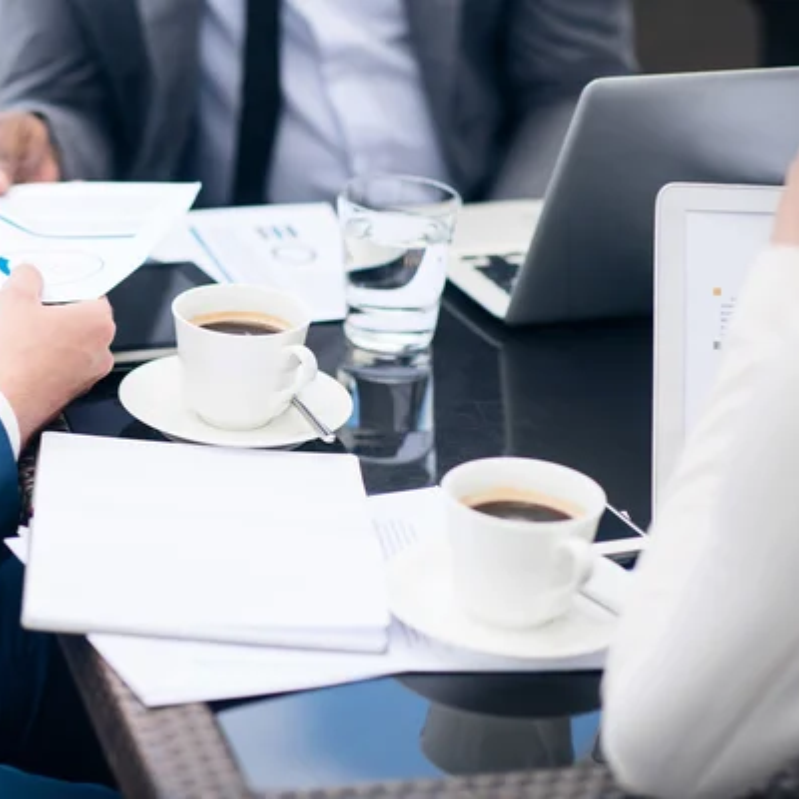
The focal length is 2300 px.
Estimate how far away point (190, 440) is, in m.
1.36
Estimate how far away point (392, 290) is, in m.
1.52
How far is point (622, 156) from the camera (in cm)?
145.6
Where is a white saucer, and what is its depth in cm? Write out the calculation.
Location: (186, 426)
Edge pixels: (118, 400), (346, 422)
Size in pixels = √((346 - 118)² + (422 - 400)²) = 229 px
Physical size ≈ 14.0 cm
Distance from the camera = focal length × physical size / size in pixels = 2300 × 14.0 / 229 = 140.6 cm
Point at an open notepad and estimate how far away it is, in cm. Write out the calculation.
Location: (202, 546)
Edge pixels: (34, 526), (382, 566)
Size in pixels = √((382 - 34)² + (566 - 526)²) = 350 px
Physical size ≈ 18.9 cm
Distance from the camera = focal length × physical size / size in pixels = 2300 × 18.9 / 350 = 124.2 cm
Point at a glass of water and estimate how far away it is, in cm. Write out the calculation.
Location: (396, 260)
Edge pixels: (390, 354), (402, 176)
Size in pixels = √((402 - 390)² + (354 - 176)²) = 178 px
Physical size ≈ 11.8 cm
Distance from the camera = focal length × physical size / size in pixels = 2300 × 11.8 / 178 = 152.5 cm
